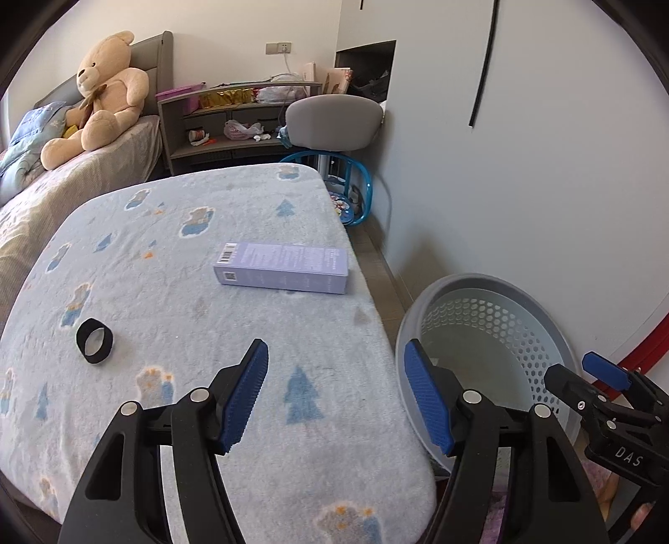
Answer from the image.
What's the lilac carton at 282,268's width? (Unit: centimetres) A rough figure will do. 5 centimetres
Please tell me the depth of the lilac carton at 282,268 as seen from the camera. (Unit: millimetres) 270 millimetres
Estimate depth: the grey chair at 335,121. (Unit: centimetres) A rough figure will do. 78 centimetres
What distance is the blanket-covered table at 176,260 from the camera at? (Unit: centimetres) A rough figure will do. 31 centimetres
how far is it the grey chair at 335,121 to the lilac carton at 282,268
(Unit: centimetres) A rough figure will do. 76 centimetres
